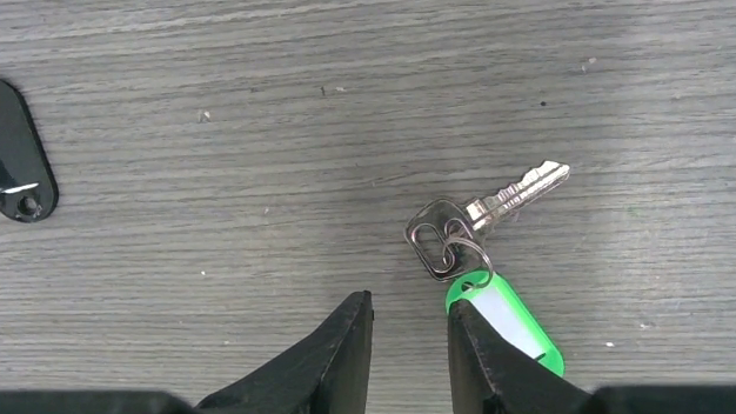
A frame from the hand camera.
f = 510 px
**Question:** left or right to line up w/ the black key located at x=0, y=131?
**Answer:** Left.

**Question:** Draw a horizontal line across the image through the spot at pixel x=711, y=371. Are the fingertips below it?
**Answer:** No.

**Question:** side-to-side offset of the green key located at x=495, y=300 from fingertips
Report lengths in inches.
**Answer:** Right: 1.1 in.

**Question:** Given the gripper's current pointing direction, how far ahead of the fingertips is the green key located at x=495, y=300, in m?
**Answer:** 0.007 m.

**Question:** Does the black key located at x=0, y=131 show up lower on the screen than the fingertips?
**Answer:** No.

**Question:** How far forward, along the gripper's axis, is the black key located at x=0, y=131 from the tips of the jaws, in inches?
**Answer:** 2.1 in.

